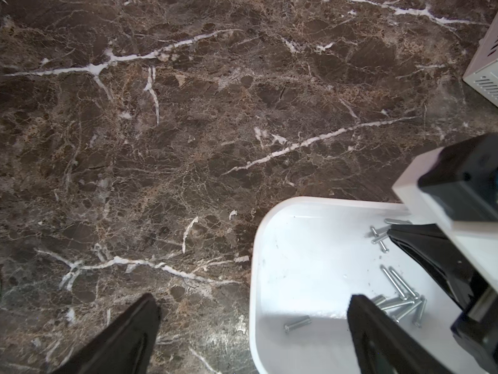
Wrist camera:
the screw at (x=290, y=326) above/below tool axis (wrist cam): Down 156 mm
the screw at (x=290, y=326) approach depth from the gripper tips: 85 mm
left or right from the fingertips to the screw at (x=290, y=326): Right
